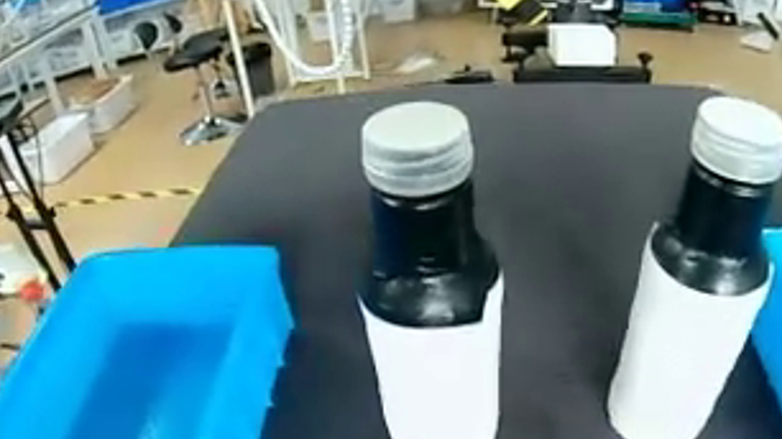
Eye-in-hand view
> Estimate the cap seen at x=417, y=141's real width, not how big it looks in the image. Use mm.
~37 mm.
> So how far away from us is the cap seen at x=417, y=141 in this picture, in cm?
~17.9 cm.
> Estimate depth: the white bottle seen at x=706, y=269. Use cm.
~20.8 cm.
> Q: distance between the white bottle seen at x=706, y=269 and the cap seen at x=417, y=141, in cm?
~13.1 cm.
